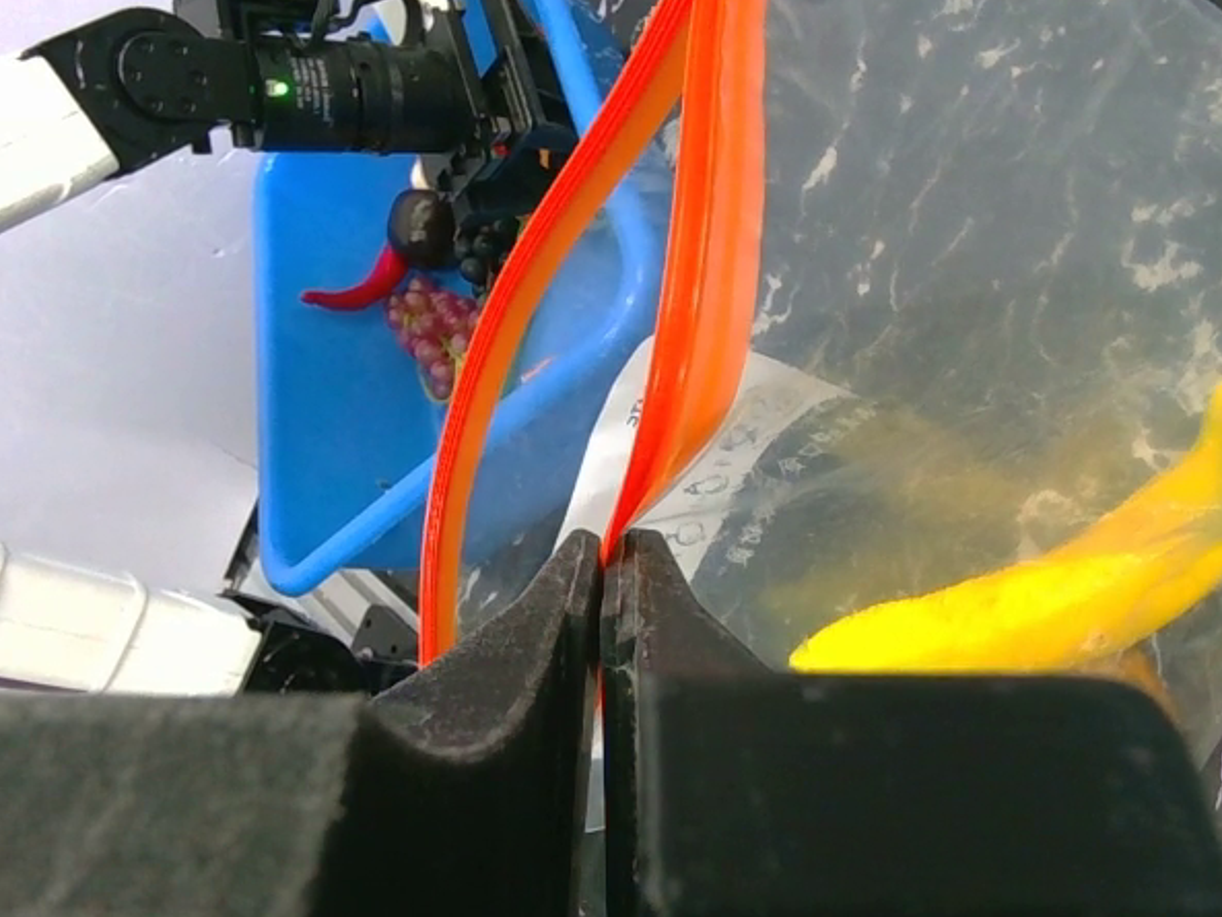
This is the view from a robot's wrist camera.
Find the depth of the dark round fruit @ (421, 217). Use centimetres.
65.6 centimetres or so.
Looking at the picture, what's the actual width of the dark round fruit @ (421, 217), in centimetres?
It measures about 5.1 centimetres.
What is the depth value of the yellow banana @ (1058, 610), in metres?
The depth is 0.284 metres.
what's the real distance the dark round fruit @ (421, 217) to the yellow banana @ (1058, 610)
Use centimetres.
Estimated: 52.6 centimetres.
